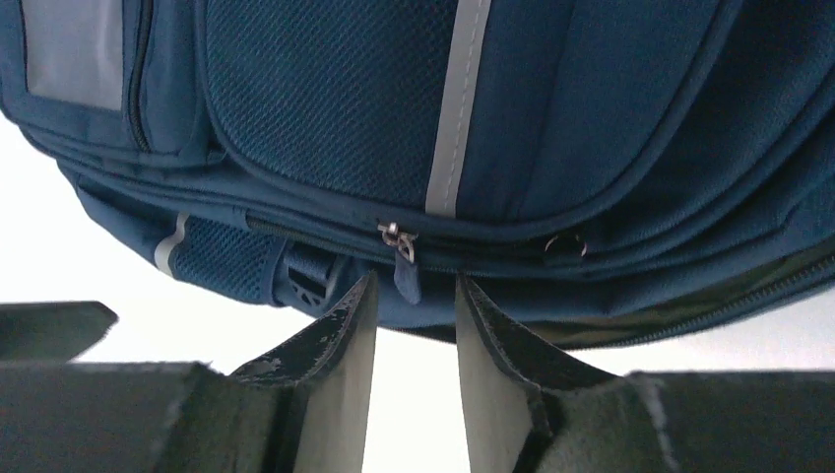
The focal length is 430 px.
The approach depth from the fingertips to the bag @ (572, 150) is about 1.8 centimeters.
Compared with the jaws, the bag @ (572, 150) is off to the right.
